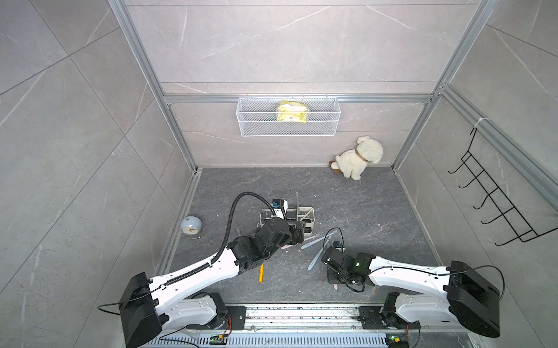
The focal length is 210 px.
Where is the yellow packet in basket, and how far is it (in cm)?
(289, 110), 89.1 cm
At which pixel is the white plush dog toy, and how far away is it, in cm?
(352, 163), 111.3 cm
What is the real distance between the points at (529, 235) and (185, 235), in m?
1.18
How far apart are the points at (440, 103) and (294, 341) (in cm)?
111.7
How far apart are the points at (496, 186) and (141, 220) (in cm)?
124.4
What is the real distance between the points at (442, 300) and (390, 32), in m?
0.85
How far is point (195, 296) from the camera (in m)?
0.59
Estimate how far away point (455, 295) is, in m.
0.42
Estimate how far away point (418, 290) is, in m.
0.50
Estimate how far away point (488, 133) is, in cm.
68.2
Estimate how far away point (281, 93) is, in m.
0.93
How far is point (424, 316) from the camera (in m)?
0.56
